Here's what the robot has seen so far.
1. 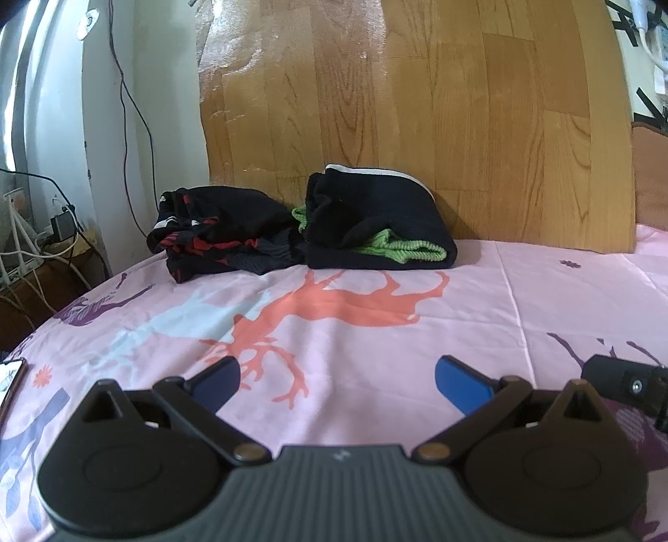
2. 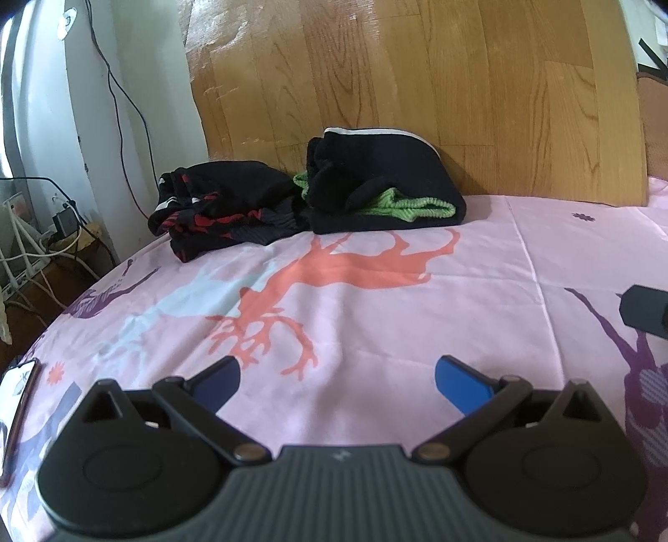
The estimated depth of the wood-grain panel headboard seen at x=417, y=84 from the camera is 37.9 cm.
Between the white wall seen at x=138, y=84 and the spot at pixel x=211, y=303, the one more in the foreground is the spot at pixel x=211, y=303.
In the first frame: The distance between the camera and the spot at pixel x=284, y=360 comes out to 21.7 cm.
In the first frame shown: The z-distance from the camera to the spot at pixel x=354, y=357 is 21.7 cm.
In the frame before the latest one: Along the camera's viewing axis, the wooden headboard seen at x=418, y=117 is 41.6 cm out.
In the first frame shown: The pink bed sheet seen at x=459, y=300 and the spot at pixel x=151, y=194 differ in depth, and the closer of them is the pink bed sheet seen at x=459, y=300.
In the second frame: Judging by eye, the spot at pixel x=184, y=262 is 35.5 cm from the camera.
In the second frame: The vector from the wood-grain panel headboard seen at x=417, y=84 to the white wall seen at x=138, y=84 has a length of 56.4 cm.
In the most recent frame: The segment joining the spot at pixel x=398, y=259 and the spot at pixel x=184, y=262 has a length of 25.9 cm.
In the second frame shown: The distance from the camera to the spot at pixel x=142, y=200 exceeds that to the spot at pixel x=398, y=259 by 30.4 cm.
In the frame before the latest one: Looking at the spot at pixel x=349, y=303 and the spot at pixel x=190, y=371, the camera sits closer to the spot at pixel x=190, y=371.
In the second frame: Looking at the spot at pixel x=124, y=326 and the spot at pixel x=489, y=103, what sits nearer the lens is the spot at pixel x=124, y=326.
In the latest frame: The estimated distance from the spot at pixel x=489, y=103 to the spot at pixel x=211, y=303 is 44.9 cm.
